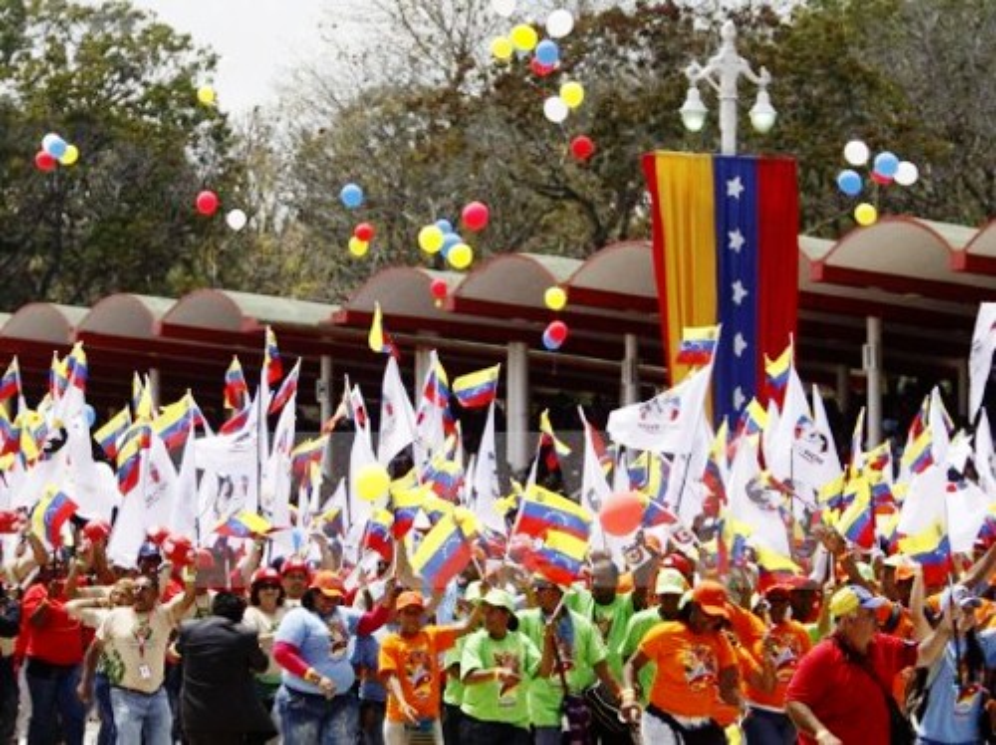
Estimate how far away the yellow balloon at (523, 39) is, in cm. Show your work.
Edges: (509, 37), (538, 37)
Real size ≈ 30.0 cm
Size in pixels = 538 − 509 = 29 px
Focal length ≈ 3130 px
Distance from the camera = focal length × real size ÷ size in pixels = 3130 × 30.0 ÷ 29 = 3237.9 cm
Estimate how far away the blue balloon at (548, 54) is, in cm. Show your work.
Edges: (547, 38), (547, 66)
Real size ≈ 29.2 cm
Size in pixels = 66 − 38 = 28 px
Distance from the camera = focal length × real size ÷ size in pixels = 3130 × 29.2 ÷ 28 = 3264.1 cm
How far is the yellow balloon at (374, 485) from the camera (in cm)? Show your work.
Edges: (372, 463), (372, 502)
Real size ≈ 24.3 cm
Size in pixels = 502 − 463 = 39 px
Distance from the camera = focal length × real size ÷ size in pixels = 3130 × 24.3 ÷ 39 = 1950.2 cm
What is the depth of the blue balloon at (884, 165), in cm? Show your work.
Edges: (873, 158), (897, 169)
Real size ≈ 28.4 cm
Size in pixels = √((897 − 873)² + (169 − 158)²) = 26 px
Distance from the camera = focal length × real size ÷ size in pixels = 3130 × 28.4 ÷ 26 = 3418.9 cm
